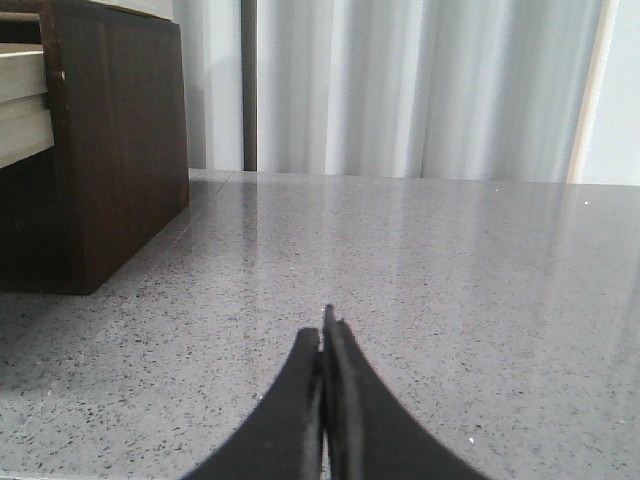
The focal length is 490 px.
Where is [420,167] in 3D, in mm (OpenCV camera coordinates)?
(170, -100, 807)

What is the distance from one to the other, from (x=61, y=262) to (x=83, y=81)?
132 millimetres

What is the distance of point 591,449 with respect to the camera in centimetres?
24.6

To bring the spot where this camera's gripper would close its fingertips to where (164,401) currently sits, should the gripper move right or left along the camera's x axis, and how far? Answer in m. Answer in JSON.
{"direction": "left", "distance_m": 0.085}

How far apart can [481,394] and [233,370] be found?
145 millimetres

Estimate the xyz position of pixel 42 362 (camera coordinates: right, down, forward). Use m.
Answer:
(-0.164, 0.080, 0.296)

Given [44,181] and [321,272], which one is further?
[321,272]

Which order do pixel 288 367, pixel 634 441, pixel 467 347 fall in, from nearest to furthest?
1. pixel 288 367
2. pixel 634 441
3. pixel 467 347

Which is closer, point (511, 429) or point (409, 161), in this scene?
point (511, 429)

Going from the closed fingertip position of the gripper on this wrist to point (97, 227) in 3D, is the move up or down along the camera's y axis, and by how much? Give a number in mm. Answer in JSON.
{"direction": "up", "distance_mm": 33}

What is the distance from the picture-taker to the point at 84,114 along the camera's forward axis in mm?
351

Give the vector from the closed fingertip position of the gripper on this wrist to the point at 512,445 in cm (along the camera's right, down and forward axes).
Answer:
(9.4, 7.6, 13.1)

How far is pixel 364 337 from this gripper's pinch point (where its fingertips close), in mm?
225

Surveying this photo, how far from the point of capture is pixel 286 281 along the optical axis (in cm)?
41.4

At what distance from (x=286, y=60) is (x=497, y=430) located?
0.615m

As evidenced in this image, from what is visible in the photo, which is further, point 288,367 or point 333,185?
point 333,185

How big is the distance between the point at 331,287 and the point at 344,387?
323mm

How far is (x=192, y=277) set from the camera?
0.414m

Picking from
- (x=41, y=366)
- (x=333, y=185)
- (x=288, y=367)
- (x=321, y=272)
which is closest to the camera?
(x=288, y=367)

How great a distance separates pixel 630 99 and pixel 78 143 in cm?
75.3

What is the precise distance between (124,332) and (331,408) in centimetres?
27.6

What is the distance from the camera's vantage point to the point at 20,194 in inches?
13.70

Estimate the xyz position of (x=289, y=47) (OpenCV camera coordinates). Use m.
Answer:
(-0.041, -0.268, 0.732)

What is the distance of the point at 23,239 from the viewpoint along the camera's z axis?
361 mm

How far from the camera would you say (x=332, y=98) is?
29.37 inches

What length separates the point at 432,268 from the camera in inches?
17.78

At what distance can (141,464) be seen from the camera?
0.228 metres
